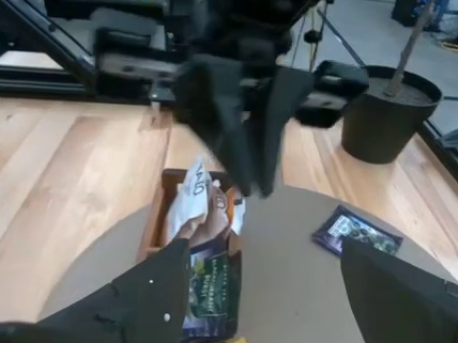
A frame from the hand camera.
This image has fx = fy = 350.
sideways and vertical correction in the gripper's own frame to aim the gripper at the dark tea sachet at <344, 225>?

0.102m right, then 0.106m down.

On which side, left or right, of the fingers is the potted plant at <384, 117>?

Right.

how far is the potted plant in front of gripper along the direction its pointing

0.330m.

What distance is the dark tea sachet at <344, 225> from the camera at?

0.372m.

